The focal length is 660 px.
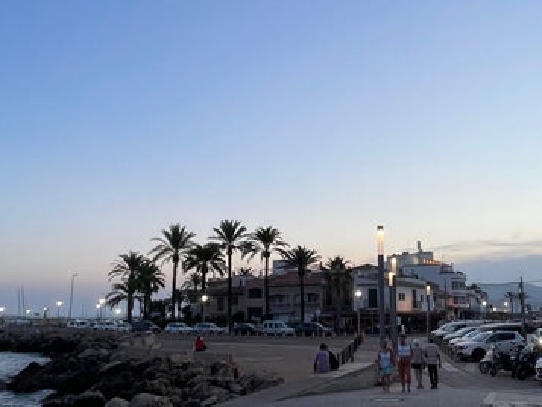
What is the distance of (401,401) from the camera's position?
14.8m

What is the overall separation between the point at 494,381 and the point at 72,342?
54.7 m

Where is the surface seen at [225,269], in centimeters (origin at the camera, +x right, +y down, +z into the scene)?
(-505, 746, 7582)

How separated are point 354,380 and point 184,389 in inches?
420

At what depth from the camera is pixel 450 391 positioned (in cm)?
1742

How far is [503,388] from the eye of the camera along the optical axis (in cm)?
2064

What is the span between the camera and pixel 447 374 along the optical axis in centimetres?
2728

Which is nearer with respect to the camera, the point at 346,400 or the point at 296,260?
the point at 346,400

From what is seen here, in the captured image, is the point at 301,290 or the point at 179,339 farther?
the point at 301,290

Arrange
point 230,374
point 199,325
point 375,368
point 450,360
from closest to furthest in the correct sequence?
point 375,368
point 230,374
point 450,360
point 199,325

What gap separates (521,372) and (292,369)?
10197 mm

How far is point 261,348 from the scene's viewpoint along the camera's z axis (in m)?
45.3

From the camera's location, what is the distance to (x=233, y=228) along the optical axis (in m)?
68.8

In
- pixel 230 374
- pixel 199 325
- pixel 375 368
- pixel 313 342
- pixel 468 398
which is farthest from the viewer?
pixel 199 325

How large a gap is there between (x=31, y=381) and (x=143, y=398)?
2302 cm

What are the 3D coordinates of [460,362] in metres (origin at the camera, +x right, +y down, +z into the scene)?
(9.90, 8.28, 33.90)

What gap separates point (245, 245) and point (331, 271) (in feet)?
39.7

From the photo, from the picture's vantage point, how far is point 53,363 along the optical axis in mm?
44594

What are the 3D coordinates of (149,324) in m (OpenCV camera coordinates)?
(-13.85, 13.89, 78.00)

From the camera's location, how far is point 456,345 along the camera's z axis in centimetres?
3536

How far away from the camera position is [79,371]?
39.3 m

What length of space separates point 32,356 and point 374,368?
6127cm
